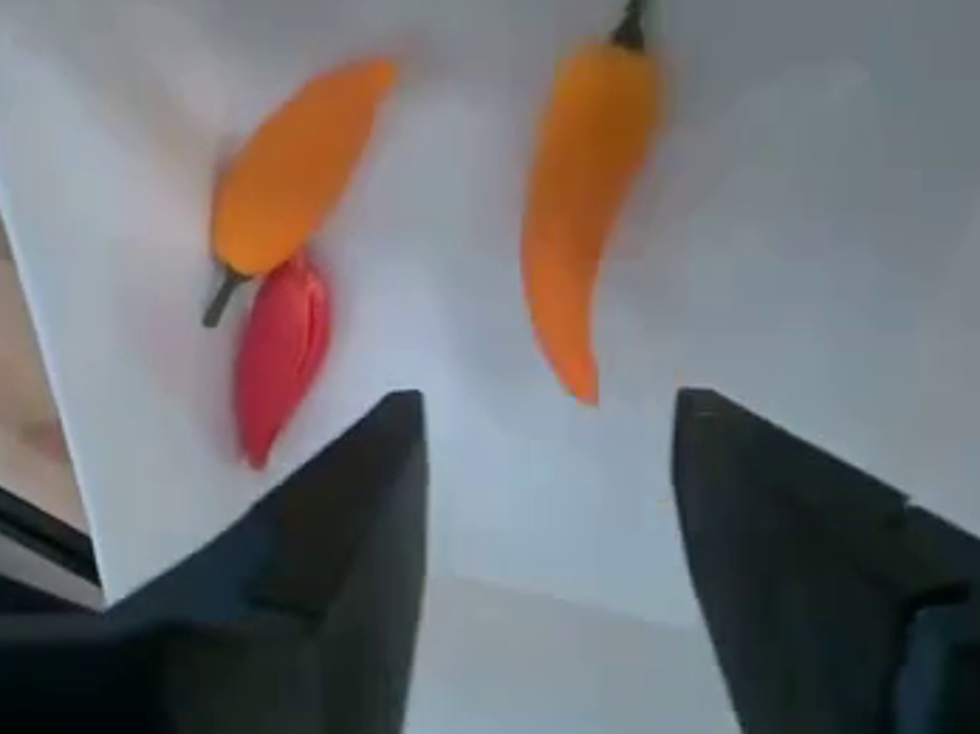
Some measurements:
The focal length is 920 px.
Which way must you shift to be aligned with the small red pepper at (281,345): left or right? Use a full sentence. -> Relative to the end effector, the small red pepper at (281,345) falls on the left.
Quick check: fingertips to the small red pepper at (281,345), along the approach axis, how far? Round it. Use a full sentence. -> The approach-axis offset between the TCP and the small red pepper at (281,345) is 6cm.
